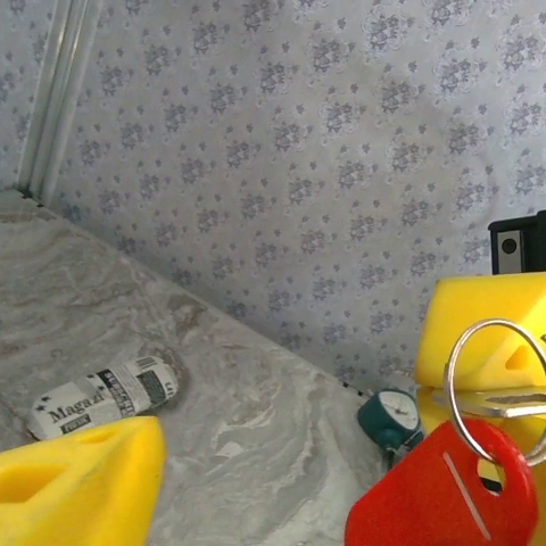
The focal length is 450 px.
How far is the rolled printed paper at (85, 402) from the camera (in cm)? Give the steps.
Actual span ~ 15.7 cm
Endpoints: (28, 421), (175, 374)
Apparent span = sqrt((175 - 28)**2 + (421 - 374)**2) = 154 px
Distance from the camera = focal length * actual span / apparent span = 450 * 15.7 / 154 = 45.9 cm
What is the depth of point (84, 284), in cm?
63.4
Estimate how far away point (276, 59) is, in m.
0.655
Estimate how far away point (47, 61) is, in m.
0.680
